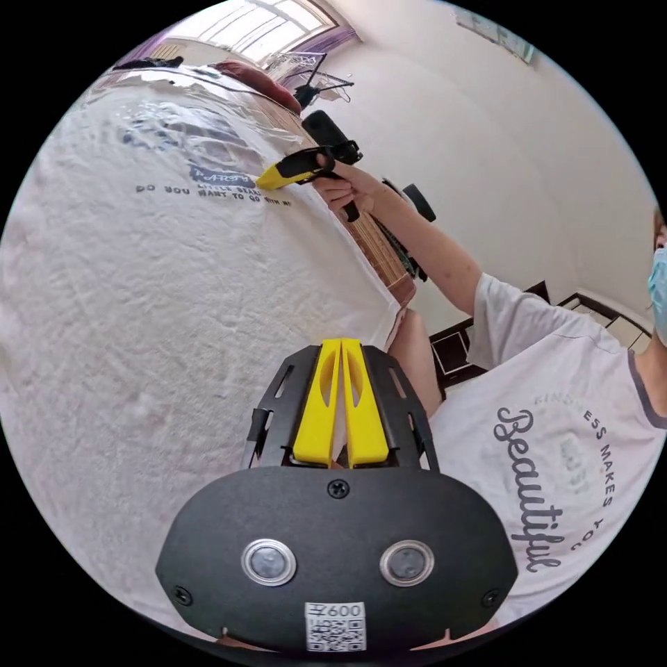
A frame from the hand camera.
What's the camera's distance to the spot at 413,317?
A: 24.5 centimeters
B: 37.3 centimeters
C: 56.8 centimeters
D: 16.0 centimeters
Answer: C
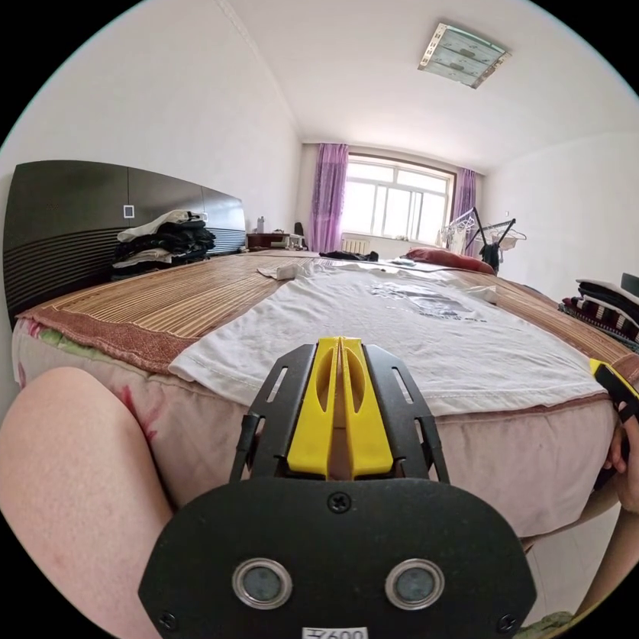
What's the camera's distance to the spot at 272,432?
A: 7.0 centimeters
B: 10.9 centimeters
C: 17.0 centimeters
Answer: A
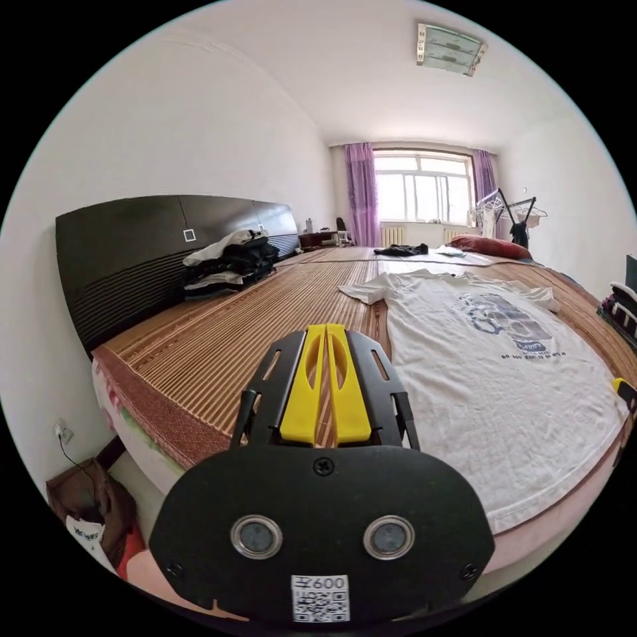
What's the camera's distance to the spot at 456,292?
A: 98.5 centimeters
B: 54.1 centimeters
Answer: B
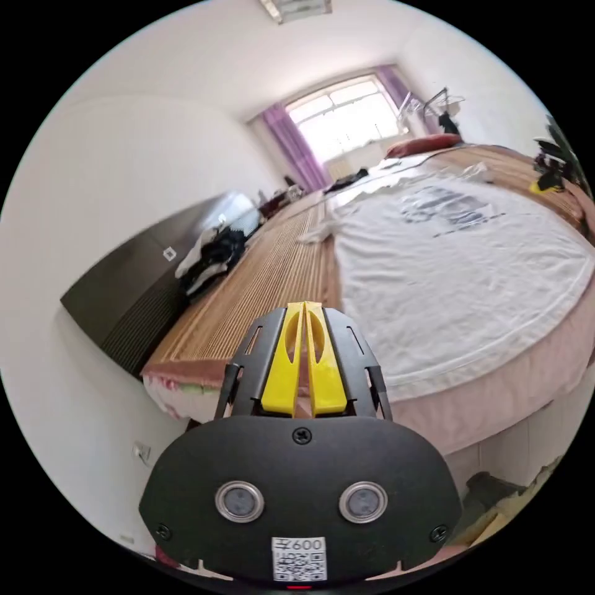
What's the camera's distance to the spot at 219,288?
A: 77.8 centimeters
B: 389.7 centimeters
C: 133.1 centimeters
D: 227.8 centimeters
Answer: A
